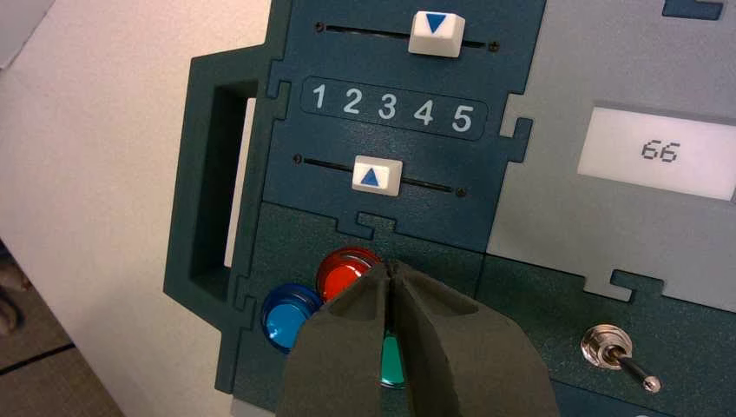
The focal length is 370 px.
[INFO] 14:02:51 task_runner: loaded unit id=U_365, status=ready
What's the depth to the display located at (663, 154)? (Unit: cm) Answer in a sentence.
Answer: The depth is 13.0 cm.
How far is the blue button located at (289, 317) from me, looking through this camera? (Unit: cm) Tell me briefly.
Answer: Maybe 16.0 cm.
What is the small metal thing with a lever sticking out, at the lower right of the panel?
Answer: It is a toggle switch.
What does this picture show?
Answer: It shows a panel of buttons, sliders, a toggle switch and a small display on a pale surface, with my gripper fingers in front of it.
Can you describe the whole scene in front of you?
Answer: A dark and grey control panel made of interlocking pieces, with a handle on its left side, rests on a pale surface. It has two white sliders, coloured round buttons, a metal toggle switch and a small screen. My dark gripper fingers reach in from the bottom, and part of the floor shows at the lower left.
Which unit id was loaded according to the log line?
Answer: The loaded unit id was U_365.
